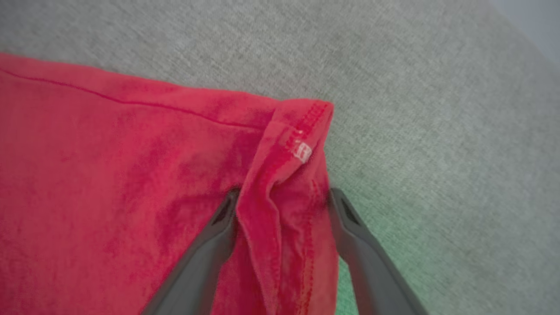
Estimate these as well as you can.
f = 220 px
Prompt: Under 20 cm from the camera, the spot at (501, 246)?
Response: yes

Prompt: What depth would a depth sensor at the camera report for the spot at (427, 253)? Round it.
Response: Around 11 cm.

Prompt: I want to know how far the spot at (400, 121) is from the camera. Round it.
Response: It's about 12 cm away.

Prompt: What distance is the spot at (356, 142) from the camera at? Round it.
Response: The camera is 11 cm from the spot at (356, 142).

